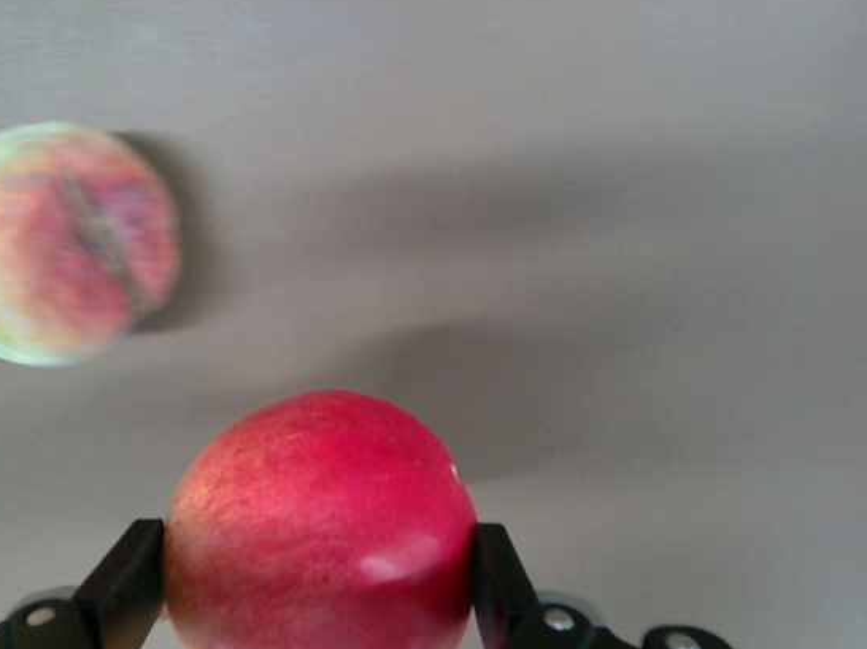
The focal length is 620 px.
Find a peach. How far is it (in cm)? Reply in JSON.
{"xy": [40, 240], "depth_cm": 17.2}
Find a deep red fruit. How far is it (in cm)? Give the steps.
Location: (319, 529)
Opposite edges: (165, 545), (469, 545)
Apparent span = 469 - 165 = 304 px
Real span ≈ 7.0 cm
Depth = focal length · real span / apparent span = 620 · 7.0 / 304 = 14.3 cm
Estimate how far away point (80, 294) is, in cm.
18.2
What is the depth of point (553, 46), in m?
0.226
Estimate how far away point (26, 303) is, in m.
0.173
